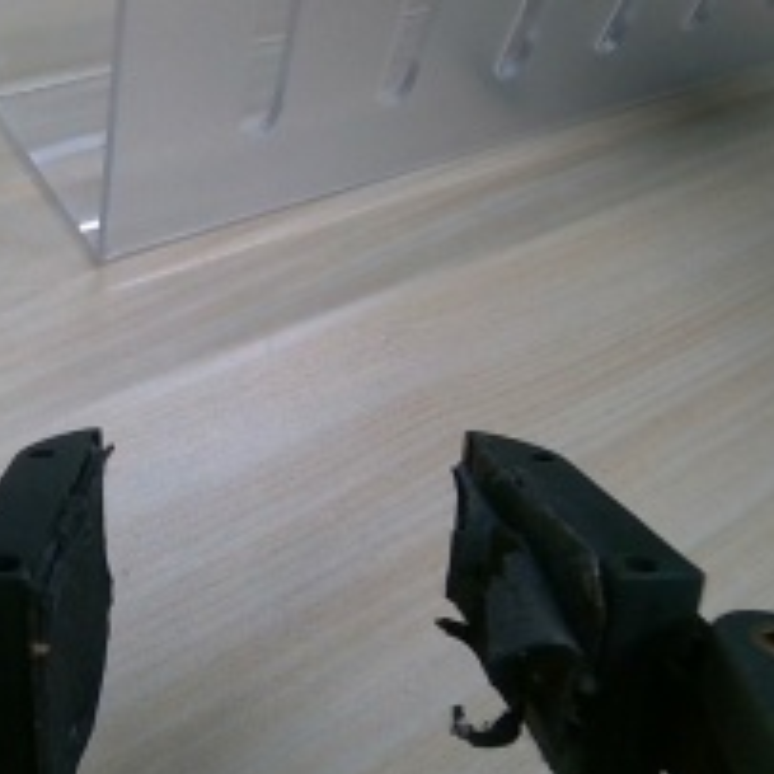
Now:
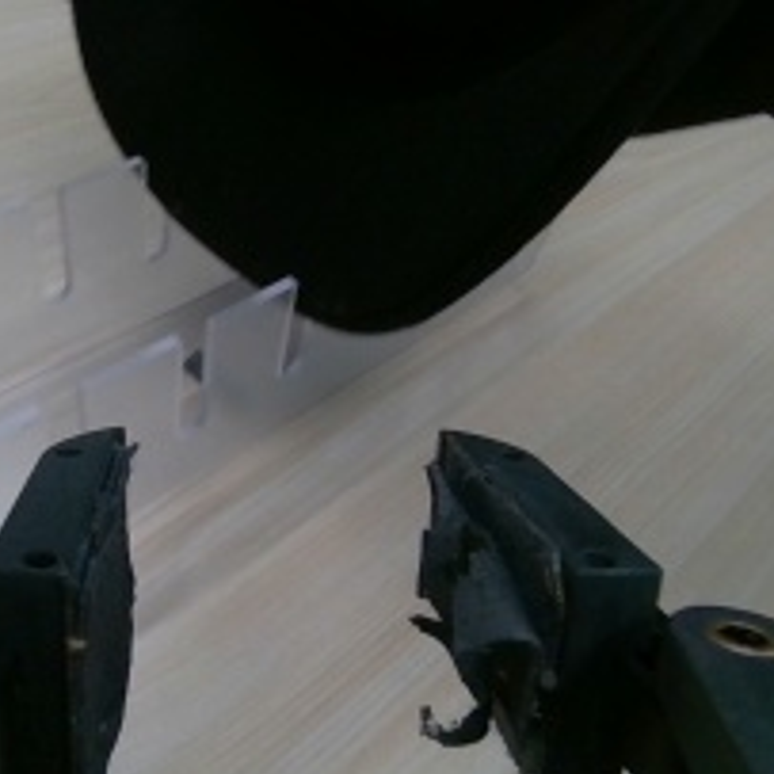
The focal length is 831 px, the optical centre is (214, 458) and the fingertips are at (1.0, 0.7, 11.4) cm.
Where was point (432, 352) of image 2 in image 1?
[717, 101]
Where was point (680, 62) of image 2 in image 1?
out of view
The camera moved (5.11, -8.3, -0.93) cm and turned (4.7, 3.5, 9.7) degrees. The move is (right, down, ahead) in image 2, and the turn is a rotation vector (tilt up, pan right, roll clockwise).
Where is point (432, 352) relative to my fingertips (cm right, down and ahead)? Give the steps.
Match in image 1: (717, 101)
Lens distortion: small
With the camera's turn undone = (717, 101) rotated by (-4.7, -3.5, -9.7) degrees = (578, 119)
Parallax in y = 119 - 352 = -233 px
Pixels from centre = 119 - 458 = -339 px
Depth = (focal length · move down - pixels from centre · move ahead) / parallax = (831 · (-8.3) - (-339) · (-0.93)) / (-233) = (-6897.3 - 315.27) / (-233) = -7212.57 / (-233) = 31.0 cm
Right of the camera = (x - centre x) · depth / focal length = (432 - 214) · 31.0 / 831 = 8.1 cm
Down from the camera = (y - centre y) · depth / focal length = (352 - 458) · 31.0 / 831 = -4.0 cm
Offset = (right, down, depth) - fingertips = (8.1, -4.0, 31.0) - (1.0, 0.7, 11.4) = (7.1, -4.7, 19.6) cm
Between the fingers? no
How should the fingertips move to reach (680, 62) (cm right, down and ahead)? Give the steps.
Match in image 1: out of view, so can't triangulate
Estimated depth ≈ 13.9 cm
Right of the camera = (x - centre x) · depth / focal length = (680 - 214) · 13.9 / 831 = 7.8 cm
Down from the camera = (y - centre y) · depth / focal length = (62 - 458) · 13.9 / 831 = -6.6 cm
Offset = (right, down, depth) - fingertips = (7.8, -6.6, 13.9) - (1.0, 0.7, 11.4) = (6.8, -7.3, 2.5) cm
Between the fingers? no
